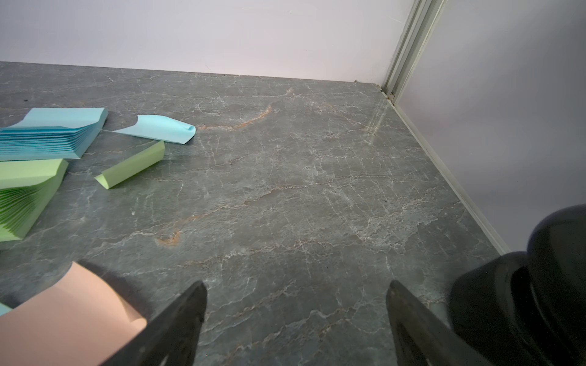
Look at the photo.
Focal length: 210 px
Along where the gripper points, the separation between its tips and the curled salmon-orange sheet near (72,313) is 2.1 cm.
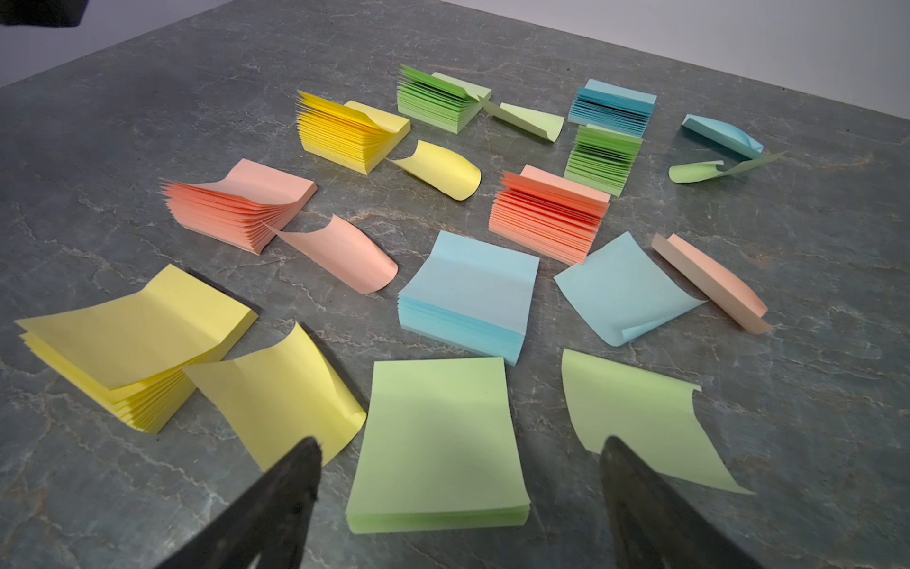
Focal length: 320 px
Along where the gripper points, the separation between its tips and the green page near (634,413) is 6.6 cm.
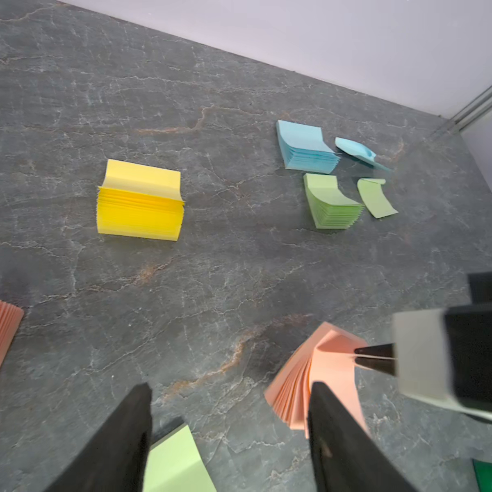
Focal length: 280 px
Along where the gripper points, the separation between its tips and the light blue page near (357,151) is 39.6 cm.
